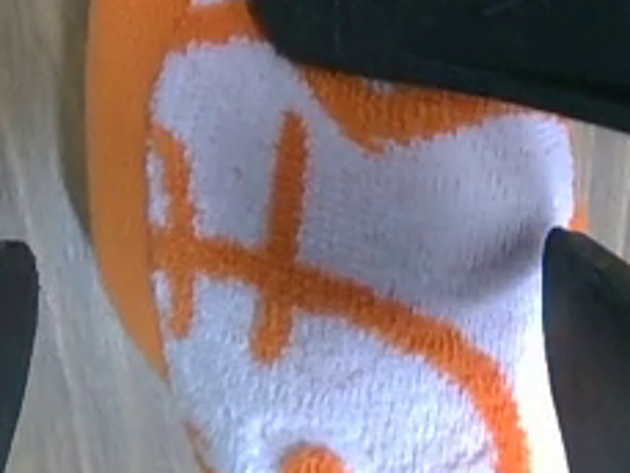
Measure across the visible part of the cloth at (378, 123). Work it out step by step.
Physical span ≈ 6.8 cm
Opposite edges: (89, 123), (562, 123)
Span in the image = 562 - 89 = 473 px
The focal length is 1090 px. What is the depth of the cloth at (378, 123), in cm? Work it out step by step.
Depth = focal length × physical span / span in the image = 1090 × 6.8 / 473 = 15.7 cm
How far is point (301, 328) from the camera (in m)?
0.151
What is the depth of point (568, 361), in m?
0.135
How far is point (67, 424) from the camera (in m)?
0.196
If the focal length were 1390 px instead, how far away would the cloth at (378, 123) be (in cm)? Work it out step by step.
Depth = focal length × physical span / span in the image = 1390 × 6.8 / 473 = 20.0 cm
